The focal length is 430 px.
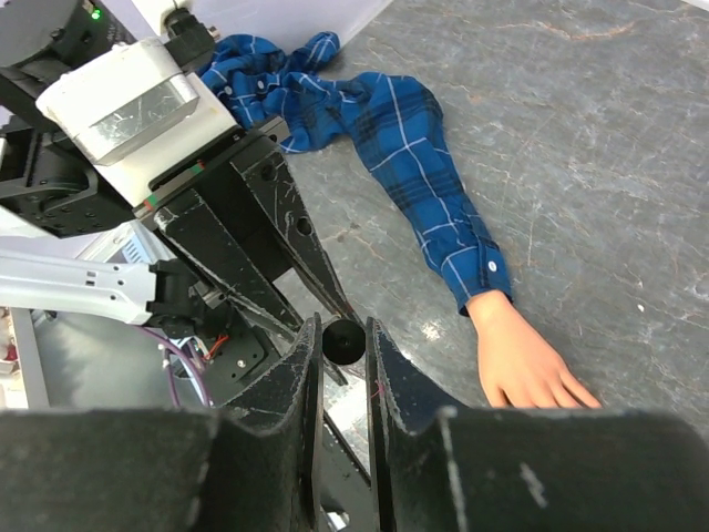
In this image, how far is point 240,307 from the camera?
0.770 feet

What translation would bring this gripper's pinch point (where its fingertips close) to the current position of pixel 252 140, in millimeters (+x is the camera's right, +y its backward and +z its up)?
(-42, -42, 77)

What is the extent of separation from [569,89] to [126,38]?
0.557 meters

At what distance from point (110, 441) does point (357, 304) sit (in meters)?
0.544

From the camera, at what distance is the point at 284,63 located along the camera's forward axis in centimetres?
69.8

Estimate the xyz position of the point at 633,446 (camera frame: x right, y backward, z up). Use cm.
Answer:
(2.1, -3.3, -1.4)

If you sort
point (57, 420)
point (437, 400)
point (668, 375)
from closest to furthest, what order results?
point (57, 420), point (437, 400), point (668, 375)

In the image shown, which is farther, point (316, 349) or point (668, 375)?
point (668, 375)

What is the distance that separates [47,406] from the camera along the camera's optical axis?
27.01 inches

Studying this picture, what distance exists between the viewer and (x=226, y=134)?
194 millimetres

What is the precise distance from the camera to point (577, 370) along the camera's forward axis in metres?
0.464

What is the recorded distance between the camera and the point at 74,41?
0.614ft

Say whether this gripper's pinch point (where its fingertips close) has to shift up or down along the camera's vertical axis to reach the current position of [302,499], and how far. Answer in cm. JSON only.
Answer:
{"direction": "down", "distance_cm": 1.7}

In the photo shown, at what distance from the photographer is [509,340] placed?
0.459 meters

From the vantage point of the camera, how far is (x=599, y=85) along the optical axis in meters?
0.562

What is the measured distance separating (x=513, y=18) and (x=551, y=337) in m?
0.479

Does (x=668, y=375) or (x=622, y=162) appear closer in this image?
(x=668, y=375)

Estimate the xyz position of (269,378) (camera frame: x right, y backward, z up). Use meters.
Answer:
(-0.018, -0.094, -0.024)

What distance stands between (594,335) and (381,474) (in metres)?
0.479

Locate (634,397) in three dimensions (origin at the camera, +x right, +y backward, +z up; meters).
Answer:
(0.289, -0.440, -0.134)

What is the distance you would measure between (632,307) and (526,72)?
13.82 inches

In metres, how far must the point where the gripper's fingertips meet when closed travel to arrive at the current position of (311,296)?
0.455

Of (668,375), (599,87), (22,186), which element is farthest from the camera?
(599,87)

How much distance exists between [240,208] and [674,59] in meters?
0.612

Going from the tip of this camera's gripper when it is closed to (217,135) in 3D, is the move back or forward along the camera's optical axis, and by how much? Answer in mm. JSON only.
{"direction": "forward", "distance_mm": 43}

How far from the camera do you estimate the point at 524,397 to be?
44.3 cm

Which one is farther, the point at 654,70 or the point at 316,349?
the point at 654,70
